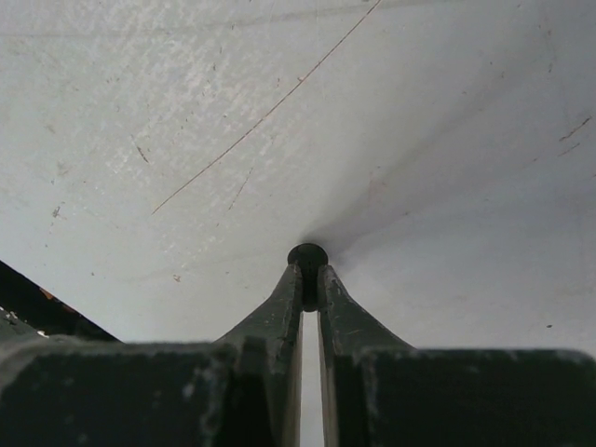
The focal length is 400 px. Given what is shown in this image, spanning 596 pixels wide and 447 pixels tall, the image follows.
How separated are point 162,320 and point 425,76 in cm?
17.1

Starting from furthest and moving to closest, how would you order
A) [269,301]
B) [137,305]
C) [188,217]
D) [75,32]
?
[137,305], [188,217], [75,32], [269,301]

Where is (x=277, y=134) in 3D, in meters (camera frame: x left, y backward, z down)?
(0.007, -0.136, -0.030)

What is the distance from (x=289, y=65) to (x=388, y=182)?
1.99 inches

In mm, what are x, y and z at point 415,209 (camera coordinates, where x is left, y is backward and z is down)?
(-42, -143, -5)

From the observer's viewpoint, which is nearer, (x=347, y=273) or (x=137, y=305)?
(x=347, y=273)

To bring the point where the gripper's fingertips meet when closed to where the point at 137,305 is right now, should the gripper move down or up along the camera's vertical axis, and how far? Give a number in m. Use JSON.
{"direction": "down", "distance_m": 0.024}

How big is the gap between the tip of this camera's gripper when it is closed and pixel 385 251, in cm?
3.1

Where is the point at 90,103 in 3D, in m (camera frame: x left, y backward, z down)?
(0.073, -0.143, -0.042)

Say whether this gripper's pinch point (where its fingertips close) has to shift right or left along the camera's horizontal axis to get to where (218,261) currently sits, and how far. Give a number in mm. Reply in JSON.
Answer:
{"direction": "left", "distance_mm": 39}

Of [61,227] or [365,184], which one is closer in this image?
[365,184]

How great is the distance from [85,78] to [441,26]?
0.379 ft

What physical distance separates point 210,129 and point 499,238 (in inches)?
4.34

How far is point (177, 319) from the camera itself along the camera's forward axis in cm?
20.7

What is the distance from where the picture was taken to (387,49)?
114 mm

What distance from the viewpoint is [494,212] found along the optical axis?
13.7cm

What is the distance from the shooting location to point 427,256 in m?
0.15

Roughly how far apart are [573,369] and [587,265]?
0.14m

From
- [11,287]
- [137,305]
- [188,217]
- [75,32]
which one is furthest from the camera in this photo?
[11,287]

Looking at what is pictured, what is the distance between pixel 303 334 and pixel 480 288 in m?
0.10

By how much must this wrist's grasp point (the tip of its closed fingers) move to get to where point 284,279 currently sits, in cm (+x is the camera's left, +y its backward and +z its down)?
(0.9, 2.4, -0.1)

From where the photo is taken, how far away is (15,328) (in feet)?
0.77

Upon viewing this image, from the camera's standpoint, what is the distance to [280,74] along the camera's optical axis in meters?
0.12

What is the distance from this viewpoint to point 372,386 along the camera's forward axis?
0.107 feet

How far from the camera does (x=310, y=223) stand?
15.5 centimetres

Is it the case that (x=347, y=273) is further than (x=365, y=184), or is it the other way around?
(x=347, y=273)

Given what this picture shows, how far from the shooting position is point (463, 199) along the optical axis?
0.14 meters
